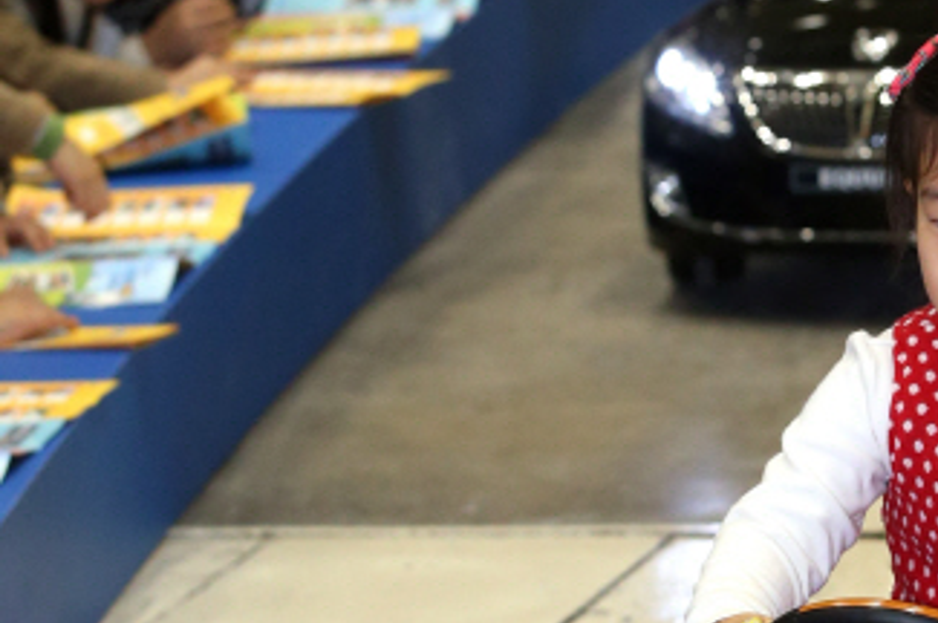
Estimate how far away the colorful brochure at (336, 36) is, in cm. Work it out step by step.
Endpoints: (231, 45), (421, 33)
Real span ≈ 33.3 cm
Apparent span = √((421 − 231)² + (45 − 33)²) = 190 px
Focal length ≈ 4060 px
Depth = focal length × real span / apparent span = 4060 × 33.3 / 190 = 711.6 cm
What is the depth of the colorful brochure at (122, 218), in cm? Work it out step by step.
Endpoints: (10, 206), (248, 201)
Real span ≈ 35.9 cm
Apparent span = √((248 − 10)² + (206 − 201)²) = 238 px
Depth = focal length × real span / apparent span = 4060 × 35.9 / 238 = 612.4 cm
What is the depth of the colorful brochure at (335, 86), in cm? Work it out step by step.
Endpoints: (244, 85), (445, 81)
Real span ≈ 34.2 cm
Apparent span = √((445 − 244)² + (85 − 81)²) = 201 px
Depth = focal length × real span / apparent span = 4060 × 34.2 / 201 = 690.8 cm
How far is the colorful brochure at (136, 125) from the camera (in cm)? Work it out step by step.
Endpoints: (77, 144), (242, 96)
Real span ≈ 27.0 cm
Apparent span = √((242 − 77)² + (144 − 96)²) = 172 px
Depth = focal length × real span / apparent span = 4060 × 27.0 / 172 = 637.3 cm
